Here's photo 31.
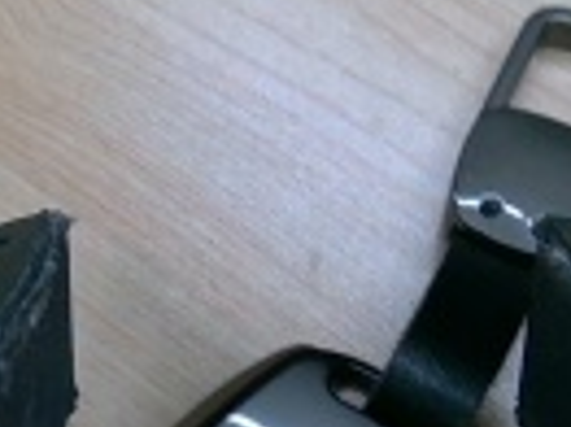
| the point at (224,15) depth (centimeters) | 14.5 |
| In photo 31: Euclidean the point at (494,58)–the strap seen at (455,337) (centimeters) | 5.7 |
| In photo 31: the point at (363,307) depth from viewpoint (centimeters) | 12.2 |
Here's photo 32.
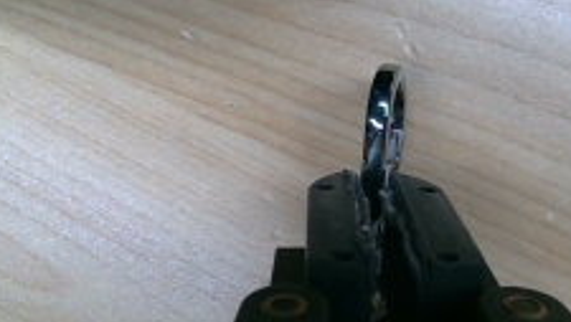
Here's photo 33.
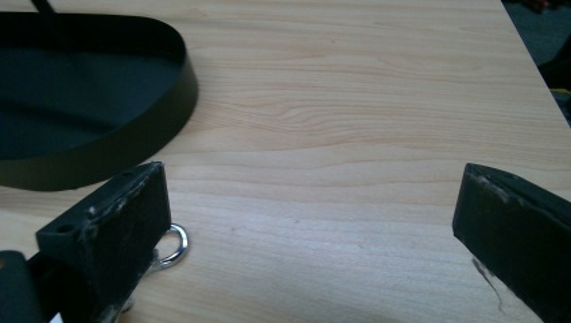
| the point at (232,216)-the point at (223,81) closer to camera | point at (232,216) |
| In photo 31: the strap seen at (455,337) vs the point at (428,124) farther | point at (428,124) |
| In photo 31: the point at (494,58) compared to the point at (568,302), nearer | point at (568,302) |
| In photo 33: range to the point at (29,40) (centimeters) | 27.5 |
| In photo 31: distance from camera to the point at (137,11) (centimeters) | 14.6 |
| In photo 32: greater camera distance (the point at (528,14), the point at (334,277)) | point at (528,14) |
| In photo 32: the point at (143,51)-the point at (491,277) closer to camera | point at (491,277) |
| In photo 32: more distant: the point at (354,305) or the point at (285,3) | point at (285,3) |
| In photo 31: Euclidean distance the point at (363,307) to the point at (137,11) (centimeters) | 6.0 |
